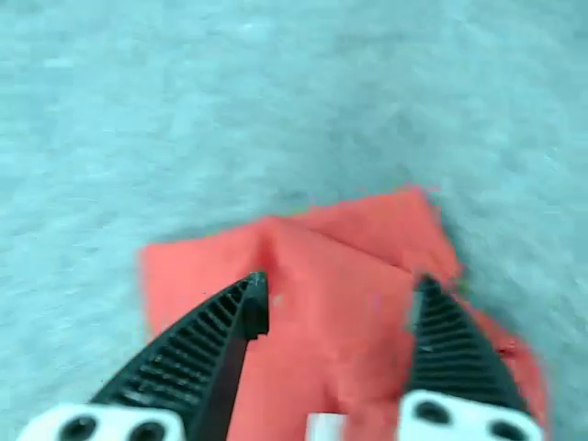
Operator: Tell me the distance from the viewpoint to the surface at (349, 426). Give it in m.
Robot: 0.210 metres
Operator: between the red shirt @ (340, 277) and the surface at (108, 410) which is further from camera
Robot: the red shirt @ (340, 277)
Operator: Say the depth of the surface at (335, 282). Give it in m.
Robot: 0.229 metres
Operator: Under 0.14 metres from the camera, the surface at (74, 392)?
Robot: no
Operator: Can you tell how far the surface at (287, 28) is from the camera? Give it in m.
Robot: 0.262 metres
